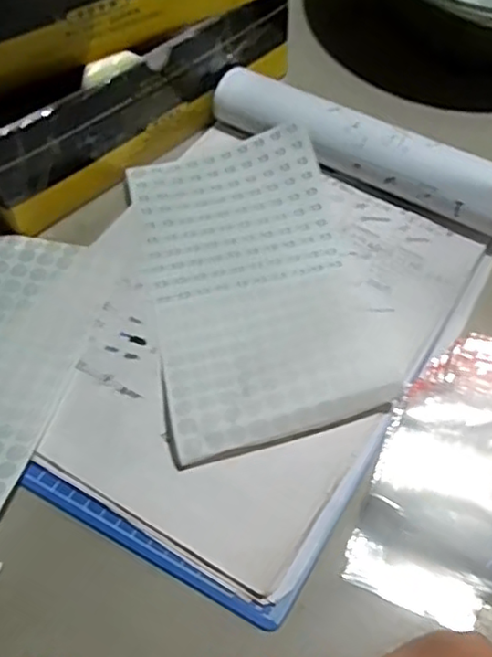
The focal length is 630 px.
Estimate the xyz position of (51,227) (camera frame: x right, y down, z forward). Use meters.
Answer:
(-0.123, -0.061, 0.436)

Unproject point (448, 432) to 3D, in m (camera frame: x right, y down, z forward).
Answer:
(0.112, 0.058, 0.334)

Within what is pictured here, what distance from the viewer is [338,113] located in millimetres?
437

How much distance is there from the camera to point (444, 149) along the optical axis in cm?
41.1

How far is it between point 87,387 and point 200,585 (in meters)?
0.126

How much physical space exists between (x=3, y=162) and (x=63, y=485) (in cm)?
18.4

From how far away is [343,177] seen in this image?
17.20 inches

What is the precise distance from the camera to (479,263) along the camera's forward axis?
1.325 ft

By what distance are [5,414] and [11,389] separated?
0.053ft

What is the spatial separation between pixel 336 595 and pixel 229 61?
0.359 meters

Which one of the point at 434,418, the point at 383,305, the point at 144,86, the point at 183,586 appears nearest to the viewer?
the point at 183,586

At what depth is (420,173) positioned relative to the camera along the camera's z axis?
0.414 meters

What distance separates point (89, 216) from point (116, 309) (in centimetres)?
8.7

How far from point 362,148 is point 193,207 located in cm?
11.6

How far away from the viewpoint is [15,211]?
0.410 metres

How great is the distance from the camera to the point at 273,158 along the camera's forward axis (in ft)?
1.453

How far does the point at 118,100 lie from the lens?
41.4 cm

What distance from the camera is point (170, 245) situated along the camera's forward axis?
418 mm

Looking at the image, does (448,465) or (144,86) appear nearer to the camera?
(448,465)

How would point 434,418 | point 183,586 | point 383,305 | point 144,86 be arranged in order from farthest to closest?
point 144,86 → point 383,305 → point 434,418 → point 183,586

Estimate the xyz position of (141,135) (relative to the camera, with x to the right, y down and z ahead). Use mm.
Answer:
(-66, -123, 448)

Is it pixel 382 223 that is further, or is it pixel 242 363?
pixel 382 223

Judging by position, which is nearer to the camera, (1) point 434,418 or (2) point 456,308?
(1) point 434,418
